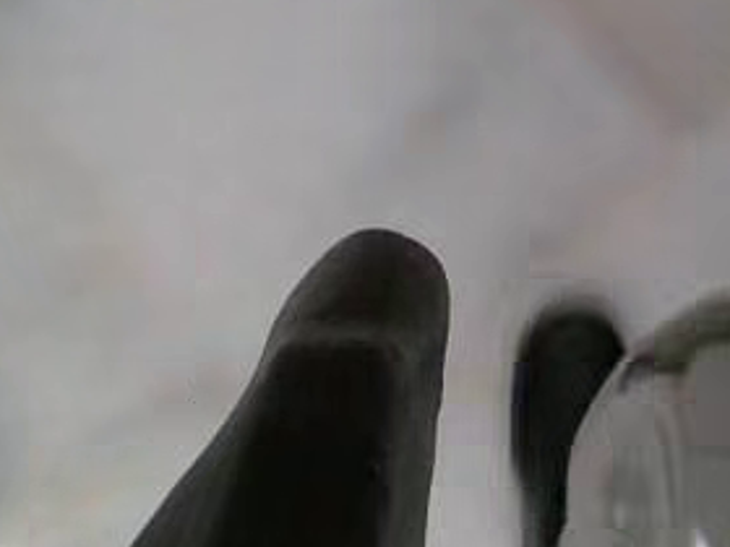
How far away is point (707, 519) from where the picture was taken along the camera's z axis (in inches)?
8.72

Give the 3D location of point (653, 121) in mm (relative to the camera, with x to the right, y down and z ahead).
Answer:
(165, -88, 595)

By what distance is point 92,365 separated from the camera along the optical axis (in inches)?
24.29

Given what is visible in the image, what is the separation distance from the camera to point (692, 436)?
0.756 feet

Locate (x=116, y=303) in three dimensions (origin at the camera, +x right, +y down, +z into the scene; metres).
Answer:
(-0.134, 0.016, 0.615)

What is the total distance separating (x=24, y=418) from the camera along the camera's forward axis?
0.62 meters

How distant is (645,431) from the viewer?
9.80 inches

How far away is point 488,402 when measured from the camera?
23.33 inches

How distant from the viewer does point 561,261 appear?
1.943ft

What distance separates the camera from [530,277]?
1.948ft

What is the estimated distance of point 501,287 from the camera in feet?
1.95
